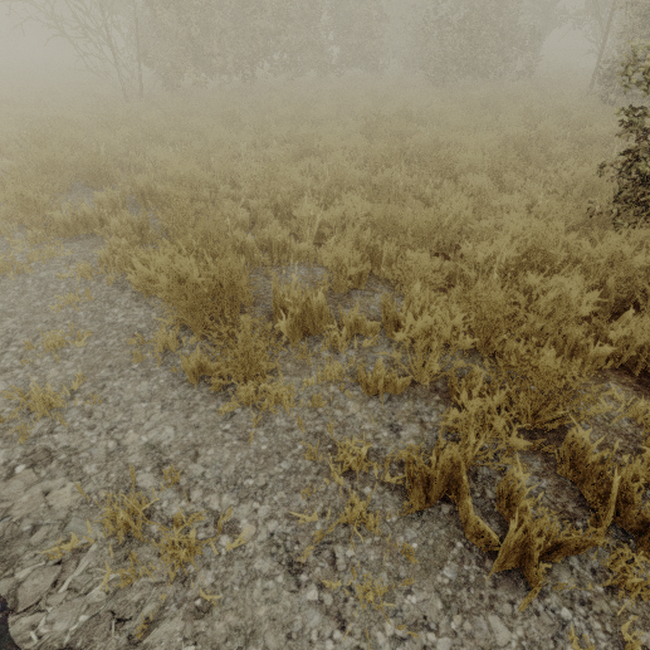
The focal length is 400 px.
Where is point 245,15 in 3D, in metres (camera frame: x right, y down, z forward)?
(-2.69, -10.59, 13.56)

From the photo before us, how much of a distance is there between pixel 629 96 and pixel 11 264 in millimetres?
15841

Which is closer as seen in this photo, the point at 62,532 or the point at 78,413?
the point at 62,532

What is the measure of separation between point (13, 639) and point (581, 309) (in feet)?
12.4

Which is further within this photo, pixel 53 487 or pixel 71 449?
pixel 71 449

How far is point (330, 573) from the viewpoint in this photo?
1.90 m

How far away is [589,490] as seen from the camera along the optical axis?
2203mm

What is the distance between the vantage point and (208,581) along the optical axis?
74.3 inches

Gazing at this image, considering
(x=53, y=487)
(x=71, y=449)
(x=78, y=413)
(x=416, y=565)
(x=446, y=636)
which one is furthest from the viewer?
(x=78, y=413)

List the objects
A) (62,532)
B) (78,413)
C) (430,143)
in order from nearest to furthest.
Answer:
1. (62,532)
2. (78,413)
3. (430,143)

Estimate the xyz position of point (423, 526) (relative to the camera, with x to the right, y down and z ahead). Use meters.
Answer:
(0.50, 1.02, 2.07)

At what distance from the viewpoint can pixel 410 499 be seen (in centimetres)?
207

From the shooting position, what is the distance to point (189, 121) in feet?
32.1

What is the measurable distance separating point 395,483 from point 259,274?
2.64 m

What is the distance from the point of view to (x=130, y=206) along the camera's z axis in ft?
19.4

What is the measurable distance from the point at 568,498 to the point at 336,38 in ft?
68.7

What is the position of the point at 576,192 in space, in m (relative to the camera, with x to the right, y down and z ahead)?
(3.53, -1.85, 5.51)

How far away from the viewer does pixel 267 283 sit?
160 inches

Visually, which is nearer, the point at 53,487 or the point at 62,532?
the point at 62,532

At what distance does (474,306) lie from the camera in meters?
3.07

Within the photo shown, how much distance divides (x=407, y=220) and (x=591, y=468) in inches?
118

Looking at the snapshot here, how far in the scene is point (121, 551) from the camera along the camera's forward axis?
6.55ft

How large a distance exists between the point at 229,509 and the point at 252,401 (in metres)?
0.80
